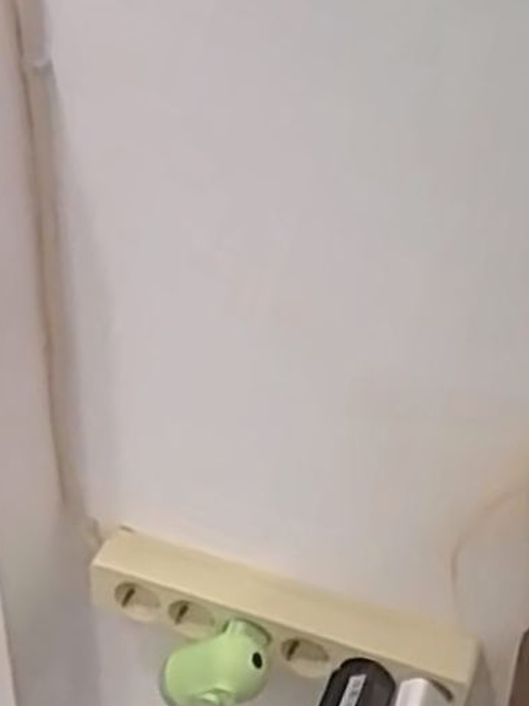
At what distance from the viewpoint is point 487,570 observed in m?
0.718

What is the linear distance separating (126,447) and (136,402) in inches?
2.05

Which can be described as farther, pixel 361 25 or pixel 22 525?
pixel 22 525

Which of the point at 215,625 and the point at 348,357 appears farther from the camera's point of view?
the point at 215,625

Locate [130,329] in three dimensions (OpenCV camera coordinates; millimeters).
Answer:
(-97, -17, 746)

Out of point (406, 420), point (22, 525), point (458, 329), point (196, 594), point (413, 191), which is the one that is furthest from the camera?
point (22, 525)

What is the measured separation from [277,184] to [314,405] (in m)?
0.206

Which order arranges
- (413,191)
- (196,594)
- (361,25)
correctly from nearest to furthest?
(361,25) → (413,191) → (196,594)

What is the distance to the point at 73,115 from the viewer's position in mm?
630

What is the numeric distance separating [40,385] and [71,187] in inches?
6.12

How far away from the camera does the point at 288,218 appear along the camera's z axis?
571 mm

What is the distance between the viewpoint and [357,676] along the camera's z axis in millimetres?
714

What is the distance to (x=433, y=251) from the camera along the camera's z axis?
0.543m

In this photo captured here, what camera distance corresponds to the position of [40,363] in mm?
732

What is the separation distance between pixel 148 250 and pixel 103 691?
461 millimetres

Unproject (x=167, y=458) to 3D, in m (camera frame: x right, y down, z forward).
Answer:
(-0.076, 0.083, 0.813)

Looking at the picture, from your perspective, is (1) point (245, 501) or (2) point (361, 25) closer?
(2) point (361, 25)

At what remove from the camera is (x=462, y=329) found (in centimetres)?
59.9

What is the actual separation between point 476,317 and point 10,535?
0.469m

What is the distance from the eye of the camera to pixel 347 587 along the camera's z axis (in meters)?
0.797

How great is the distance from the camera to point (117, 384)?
0.793 metres

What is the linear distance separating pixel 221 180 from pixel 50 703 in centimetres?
59.7

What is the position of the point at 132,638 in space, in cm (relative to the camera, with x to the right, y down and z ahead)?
(-11.6, 25.0, 90.5)
